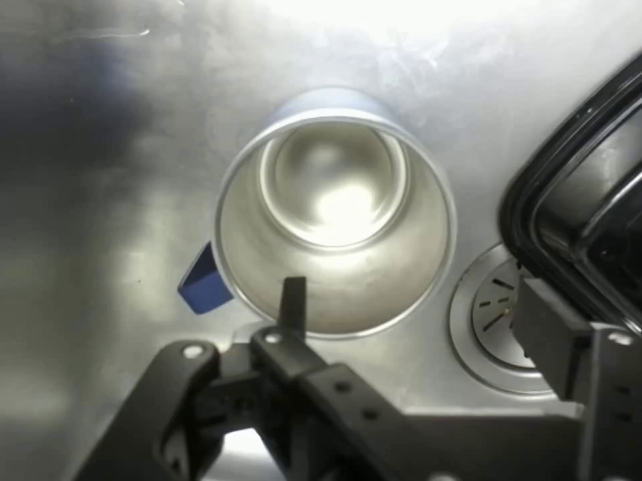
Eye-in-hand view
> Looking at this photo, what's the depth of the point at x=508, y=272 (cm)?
27.9 centimeters.
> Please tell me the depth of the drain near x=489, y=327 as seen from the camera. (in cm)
29.1 centimeters.
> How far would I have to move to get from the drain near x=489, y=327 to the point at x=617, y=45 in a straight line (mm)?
161 millimeters.
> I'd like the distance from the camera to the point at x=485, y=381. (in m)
0.305 meters.
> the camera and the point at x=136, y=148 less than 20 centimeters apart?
No.
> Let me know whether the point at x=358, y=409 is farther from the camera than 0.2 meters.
No.
